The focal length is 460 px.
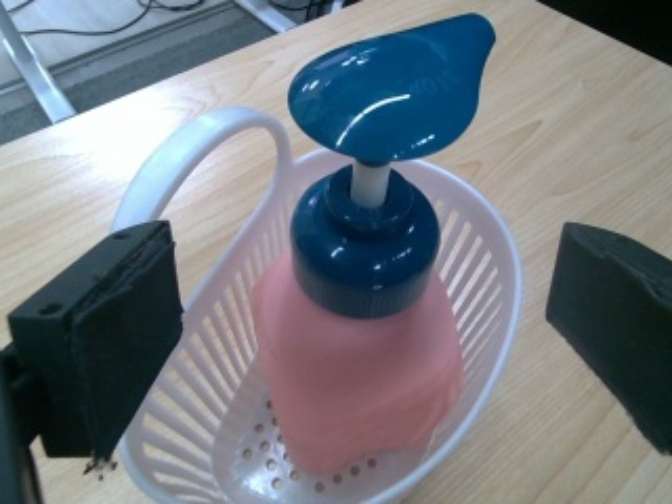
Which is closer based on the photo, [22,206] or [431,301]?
[431,301]

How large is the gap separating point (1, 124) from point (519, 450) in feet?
5.098

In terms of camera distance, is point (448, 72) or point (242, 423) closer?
point (448, 72)

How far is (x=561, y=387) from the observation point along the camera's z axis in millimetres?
225

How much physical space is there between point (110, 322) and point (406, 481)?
8.1 cm

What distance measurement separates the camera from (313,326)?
121 mm

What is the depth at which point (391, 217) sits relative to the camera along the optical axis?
0.103 m

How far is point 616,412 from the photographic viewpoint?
21.8 cm

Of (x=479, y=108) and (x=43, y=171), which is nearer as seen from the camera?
(x=43, y=171)

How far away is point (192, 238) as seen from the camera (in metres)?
0.274

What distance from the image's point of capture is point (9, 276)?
256mm

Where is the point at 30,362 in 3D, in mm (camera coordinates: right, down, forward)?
(-44, 16, 65)

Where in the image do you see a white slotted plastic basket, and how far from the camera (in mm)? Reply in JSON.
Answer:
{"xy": [494, 253], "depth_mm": 164}

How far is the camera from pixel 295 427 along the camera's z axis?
0.143 metres

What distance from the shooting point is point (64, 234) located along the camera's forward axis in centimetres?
27.4

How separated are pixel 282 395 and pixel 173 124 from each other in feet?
0.847

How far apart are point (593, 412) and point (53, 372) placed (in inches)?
9.14

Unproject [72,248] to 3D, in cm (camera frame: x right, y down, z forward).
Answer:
(-15.6, -0.2, 26.8)

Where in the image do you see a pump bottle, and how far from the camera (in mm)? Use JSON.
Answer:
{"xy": [360, 368], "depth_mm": 124}
